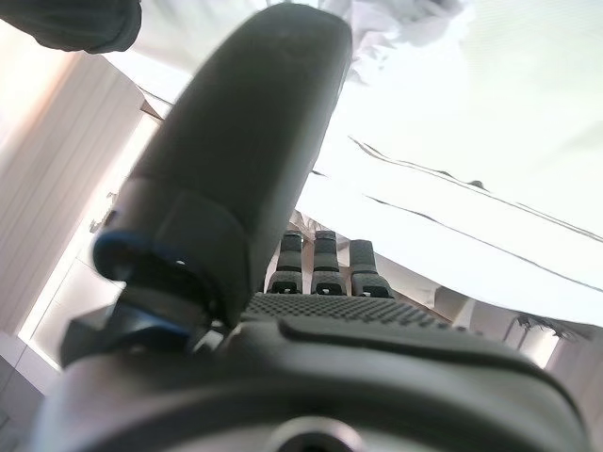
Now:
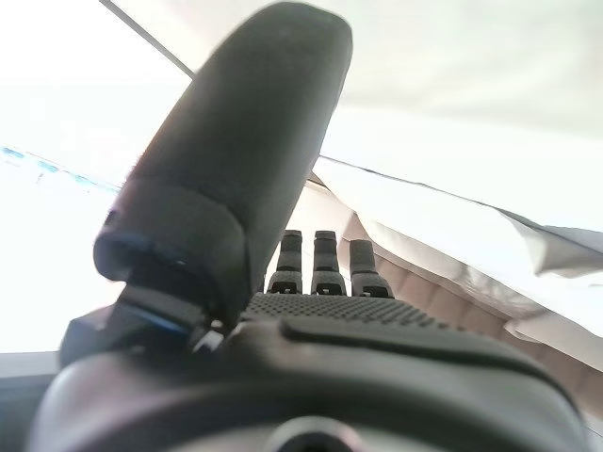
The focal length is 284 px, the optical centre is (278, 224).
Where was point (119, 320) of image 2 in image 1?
on the gripper
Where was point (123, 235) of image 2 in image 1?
on the gripper
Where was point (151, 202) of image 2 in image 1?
on the gripper
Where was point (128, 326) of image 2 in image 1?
on the gripper
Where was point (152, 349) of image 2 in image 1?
on the gripper
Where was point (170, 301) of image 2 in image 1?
on the gripper
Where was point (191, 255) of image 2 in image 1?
on the gripper
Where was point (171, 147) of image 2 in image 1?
on the gripper
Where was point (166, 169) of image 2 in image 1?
on the gripper
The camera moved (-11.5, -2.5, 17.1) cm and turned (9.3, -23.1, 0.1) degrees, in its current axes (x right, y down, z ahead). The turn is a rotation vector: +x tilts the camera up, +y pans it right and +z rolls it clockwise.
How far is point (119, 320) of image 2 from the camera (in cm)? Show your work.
In image 1: it moves with the camera, so can't triangulate
Depth by eye ≈ 5.4 cm
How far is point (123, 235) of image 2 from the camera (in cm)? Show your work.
In image 1: it moves with the camera, so can't triangulate
Depth by eye ≈ 5.1 cm
